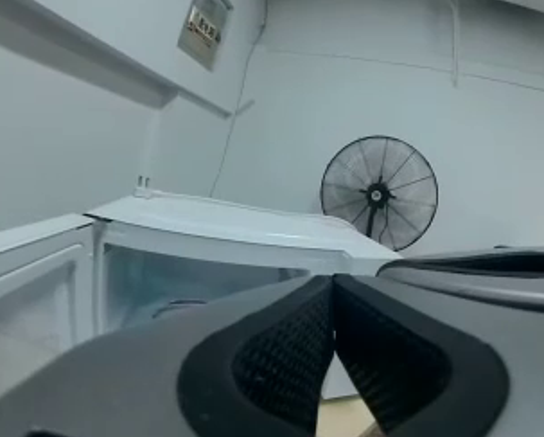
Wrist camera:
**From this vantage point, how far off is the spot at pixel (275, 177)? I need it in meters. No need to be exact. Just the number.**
2.1

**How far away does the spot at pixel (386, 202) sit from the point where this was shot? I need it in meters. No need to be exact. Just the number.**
1.7

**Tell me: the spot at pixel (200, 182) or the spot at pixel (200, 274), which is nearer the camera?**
spot at pixel (200, 274)

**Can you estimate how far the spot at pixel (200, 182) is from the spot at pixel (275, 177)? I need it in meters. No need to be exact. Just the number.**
0.6

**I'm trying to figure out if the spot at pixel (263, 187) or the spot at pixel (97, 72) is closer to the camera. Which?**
spot at pixel (97, 72)

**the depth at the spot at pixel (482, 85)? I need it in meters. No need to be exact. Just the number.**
1.5

